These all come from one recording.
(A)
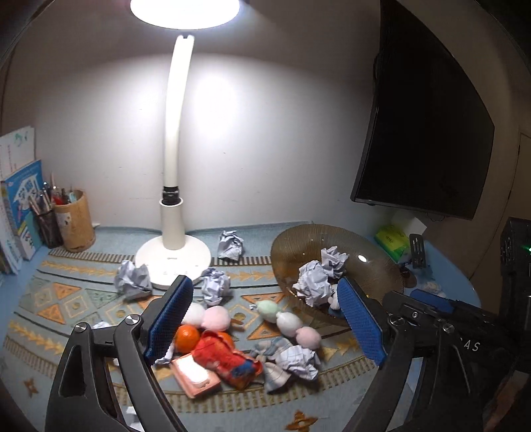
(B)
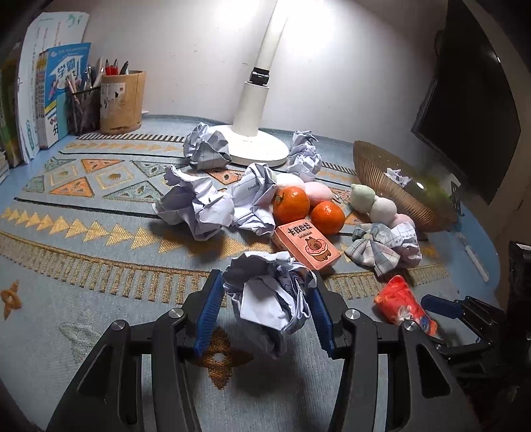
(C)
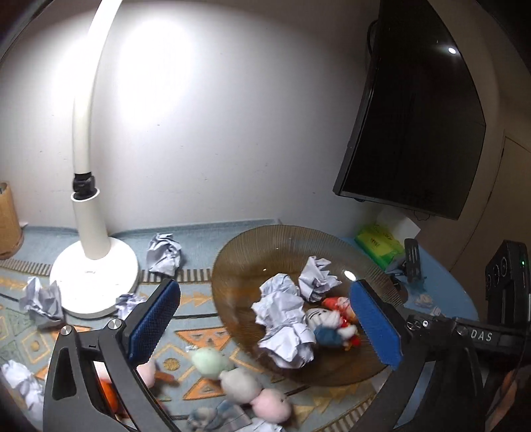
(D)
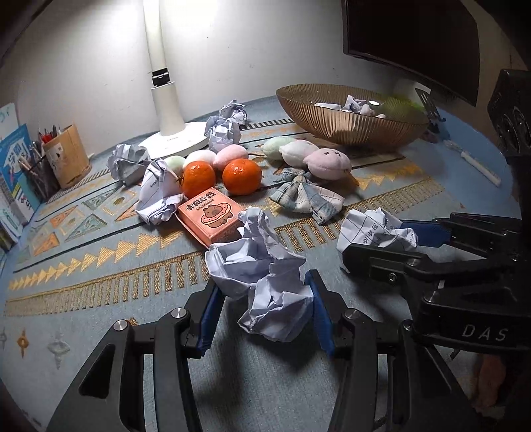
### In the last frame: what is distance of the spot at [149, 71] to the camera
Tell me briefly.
It's roughly 0.286 m from the lens.

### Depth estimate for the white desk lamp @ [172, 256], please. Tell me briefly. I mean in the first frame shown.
It's about 0.374 m away.

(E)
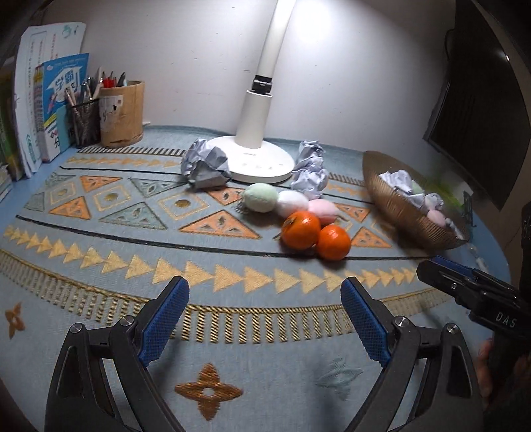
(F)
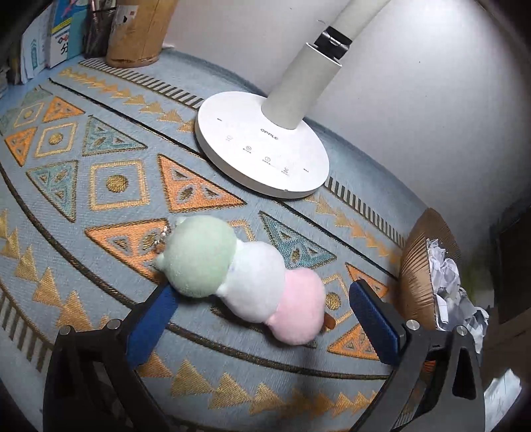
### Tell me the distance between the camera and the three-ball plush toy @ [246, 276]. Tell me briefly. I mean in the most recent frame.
0.105 m from the camera.

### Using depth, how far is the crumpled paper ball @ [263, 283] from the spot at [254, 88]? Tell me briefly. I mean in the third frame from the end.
0.442 m or so.

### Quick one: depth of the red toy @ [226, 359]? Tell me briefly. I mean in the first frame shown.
Roughly 0.197 m.

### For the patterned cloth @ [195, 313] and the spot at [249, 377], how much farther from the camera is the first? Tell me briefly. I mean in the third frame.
The patterned cloth @ [195, 313] is farther by 0.095 m.

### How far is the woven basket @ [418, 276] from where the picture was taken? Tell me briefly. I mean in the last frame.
The depth is 0.147 m.

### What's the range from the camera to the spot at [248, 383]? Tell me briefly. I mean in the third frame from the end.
About 0.090 m.

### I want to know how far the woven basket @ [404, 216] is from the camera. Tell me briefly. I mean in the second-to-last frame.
Approximately 0.232 m.

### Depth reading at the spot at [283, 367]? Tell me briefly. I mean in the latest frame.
0.117 m, roughly.

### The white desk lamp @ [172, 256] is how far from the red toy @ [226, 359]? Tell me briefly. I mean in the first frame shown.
Approximately 0.241 m.

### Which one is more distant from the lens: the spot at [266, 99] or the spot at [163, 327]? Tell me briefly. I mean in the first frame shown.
Probably the spot at [266, 99].

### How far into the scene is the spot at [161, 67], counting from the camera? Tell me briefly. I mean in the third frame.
Roughly 0.199 m.

